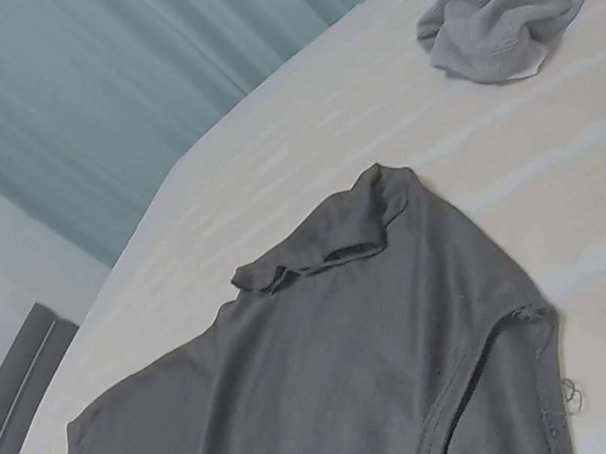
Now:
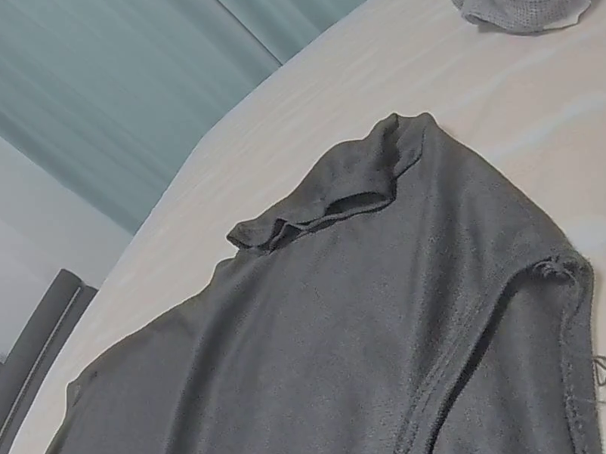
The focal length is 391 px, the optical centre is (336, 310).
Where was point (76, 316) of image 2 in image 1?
[58, 352]
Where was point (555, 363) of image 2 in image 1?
[533, 387]
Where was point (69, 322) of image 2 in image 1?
[49, 358]
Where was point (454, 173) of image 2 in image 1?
[439, 227]
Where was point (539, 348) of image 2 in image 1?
[520, 376]
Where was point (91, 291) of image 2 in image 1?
[70, 326]
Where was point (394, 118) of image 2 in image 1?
[378, 168]
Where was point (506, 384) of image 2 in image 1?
[496, 406]
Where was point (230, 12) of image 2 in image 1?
[195, 42]
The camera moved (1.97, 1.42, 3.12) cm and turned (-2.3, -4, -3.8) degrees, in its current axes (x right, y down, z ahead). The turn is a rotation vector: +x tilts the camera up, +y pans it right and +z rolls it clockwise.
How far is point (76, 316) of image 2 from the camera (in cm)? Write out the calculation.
Match in image 1: (58, 352)
Lens distortion: too large to triangulate
Depth by eye ≈ 204.8 cm
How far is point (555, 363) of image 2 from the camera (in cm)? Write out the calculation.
Match in image 1: (533, 387)
Lens distortion: too large to triangulate
Depth by eye ≈ 10.5 cm
